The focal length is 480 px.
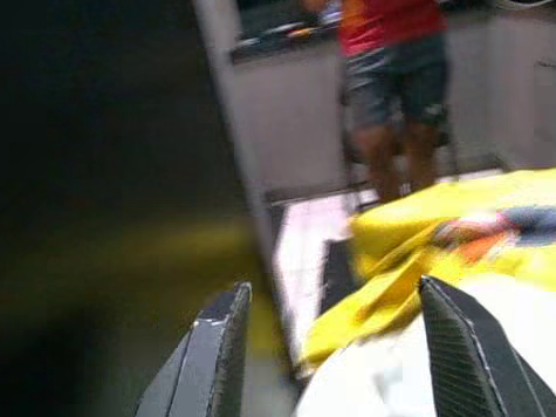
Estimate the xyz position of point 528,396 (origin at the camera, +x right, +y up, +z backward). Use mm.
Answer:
(39, -29, -73)

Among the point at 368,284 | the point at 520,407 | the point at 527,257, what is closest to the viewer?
the point at 520,407

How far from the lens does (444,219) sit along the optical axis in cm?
29.0

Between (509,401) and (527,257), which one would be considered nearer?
(509,401)

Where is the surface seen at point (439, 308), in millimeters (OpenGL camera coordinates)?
(34, -21, -100)

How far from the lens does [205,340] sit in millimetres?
84

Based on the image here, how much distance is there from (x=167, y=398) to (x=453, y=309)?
0.06m

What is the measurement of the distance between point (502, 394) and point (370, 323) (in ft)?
0.70

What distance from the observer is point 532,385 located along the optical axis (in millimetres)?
75

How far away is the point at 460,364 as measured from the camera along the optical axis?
8.5 centimetres

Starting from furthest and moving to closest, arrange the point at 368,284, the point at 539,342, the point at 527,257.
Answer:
the point at 368,284 > the point at 527,257 > the point at 539,342

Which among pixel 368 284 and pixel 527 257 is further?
pixel 368 284

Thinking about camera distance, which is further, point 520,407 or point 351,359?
point 351,359

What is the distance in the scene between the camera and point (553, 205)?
253mm

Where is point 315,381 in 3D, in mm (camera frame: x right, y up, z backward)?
(22, -103, -280)

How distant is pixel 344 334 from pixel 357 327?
1.2cm

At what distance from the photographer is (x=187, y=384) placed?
0.07 metres

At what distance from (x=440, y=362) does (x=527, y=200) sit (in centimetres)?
20.6

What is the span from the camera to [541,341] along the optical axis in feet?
0.58

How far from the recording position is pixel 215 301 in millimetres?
99

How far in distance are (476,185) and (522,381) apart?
26.8cm

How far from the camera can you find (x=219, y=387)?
76 mm

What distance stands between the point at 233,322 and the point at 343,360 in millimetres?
199
